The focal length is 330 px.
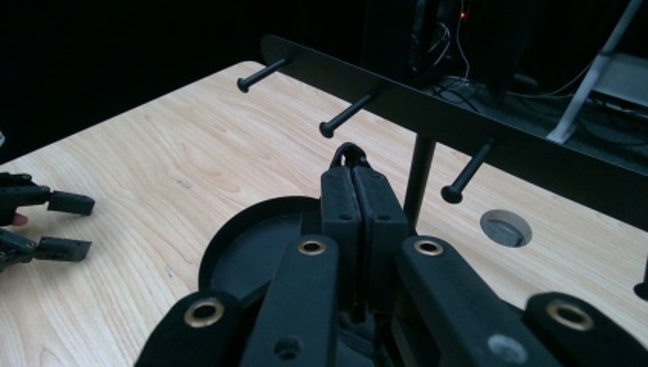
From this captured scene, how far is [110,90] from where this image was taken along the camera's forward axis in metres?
1.065

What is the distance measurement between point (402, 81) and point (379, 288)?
1629mm

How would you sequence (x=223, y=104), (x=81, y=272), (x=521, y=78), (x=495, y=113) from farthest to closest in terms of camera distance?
(x=521, y=78) → (x=495, y=113) → (x=223, y=104) → (x=81, y=272)

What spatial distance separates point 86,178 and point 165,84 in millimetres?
879

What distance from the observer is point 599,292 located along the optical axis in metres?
0.287

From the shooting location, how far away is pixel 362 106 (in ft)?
0.575

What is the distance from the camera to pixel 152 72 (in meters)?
1.140

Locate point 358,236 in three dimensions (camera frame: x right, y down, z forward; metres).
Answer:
(0.009, 0.013, 0.084)

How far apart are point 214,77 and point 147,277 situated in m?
0.417

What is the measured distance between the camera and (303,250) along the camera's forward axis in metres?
0.072

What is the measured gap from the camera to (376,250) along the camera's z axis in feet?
0.265

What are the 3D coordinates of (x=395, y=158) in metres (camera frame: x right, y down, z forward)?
(0.092, -0.032, 0.428)

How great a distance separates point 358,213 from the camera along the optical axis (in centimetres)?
8.8

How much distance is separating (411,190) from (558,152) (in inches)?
3.48

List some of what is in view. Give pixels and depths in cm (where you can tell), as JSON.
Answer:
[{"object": "rack", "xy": [459, 121], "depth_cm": 15.7}, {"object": "black strap", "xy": [349, 153]}]

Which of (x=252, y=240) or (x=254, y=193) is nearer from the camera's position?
(x=252, y=240)

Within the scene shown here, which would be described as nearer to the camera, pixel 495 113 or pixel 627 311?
pixel 627 311

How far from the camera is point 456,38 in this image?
1.686m
